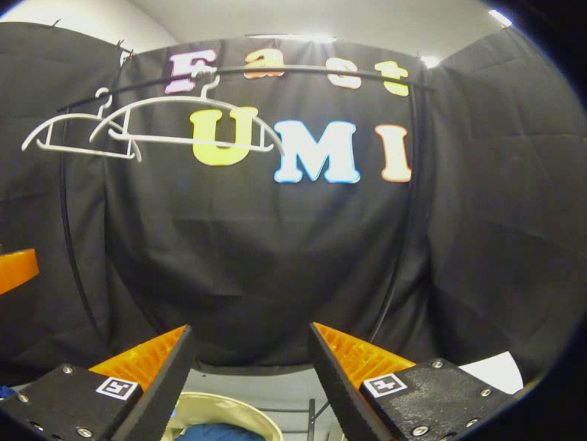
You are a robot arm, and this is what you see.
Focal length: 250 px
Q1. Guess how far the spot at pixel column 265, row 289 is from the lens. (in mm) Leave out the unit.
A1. 1001

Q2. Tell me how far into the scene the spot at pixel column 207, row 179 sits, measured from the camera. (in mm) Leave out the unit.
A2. 981

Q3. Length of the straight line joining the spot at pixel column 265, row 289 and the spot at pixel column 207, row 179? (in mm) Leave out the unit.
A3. 606

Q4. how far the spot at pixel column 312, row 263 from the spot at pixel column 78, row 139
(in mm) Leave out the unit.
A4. 1316

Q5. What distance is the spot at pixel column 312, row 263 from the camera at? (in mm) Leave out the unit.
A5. 1007

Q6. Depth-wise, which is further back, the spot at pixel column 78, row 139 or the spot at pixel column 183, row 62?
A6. spot at pixel column 183, row 62

